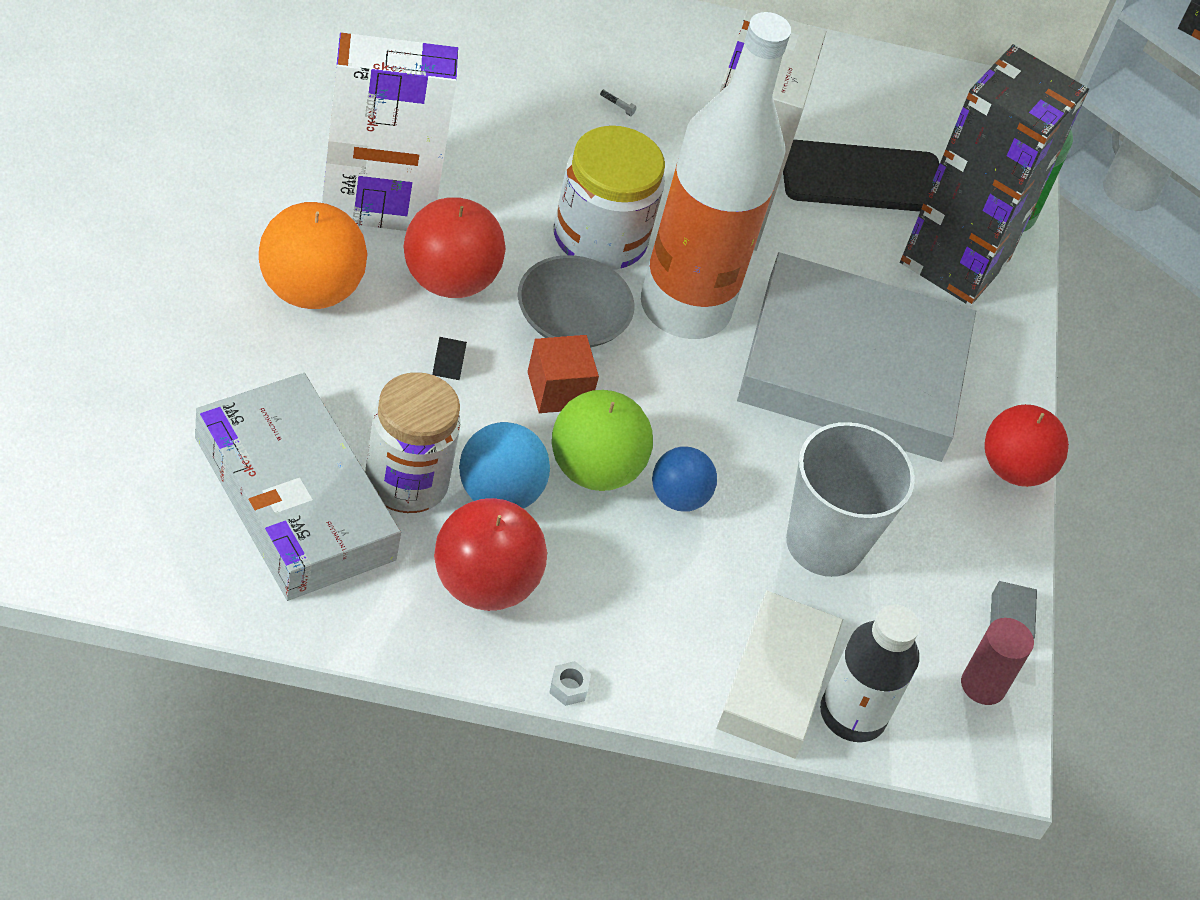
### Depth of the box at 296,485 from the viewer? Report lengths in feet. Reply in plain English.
The box at 296,485 is at a depth of 5.4ft.

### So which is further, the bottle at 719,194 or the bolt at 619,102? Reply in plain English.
Out of the bottle at 719,194 and the bolt at 619,102, the one further from the camera is the bolt.

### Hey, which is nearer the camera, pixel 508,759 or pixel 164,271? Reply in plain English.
Of the two, pixel 508,759 and pixel 164,271, the one nearest the camera is pixel 164,271.

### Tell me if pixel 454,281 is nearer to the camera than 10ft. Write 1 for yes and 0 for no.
1

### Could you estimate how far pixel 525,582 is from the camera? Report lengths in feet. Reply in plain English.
The image puts pixel 525,582 at a depth of 5.3ft.

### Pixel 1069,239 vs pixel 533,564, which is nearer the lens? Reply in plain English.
For pixel 1069,239 versus pixel 533,564, closer to the camera is pixel 533,564.

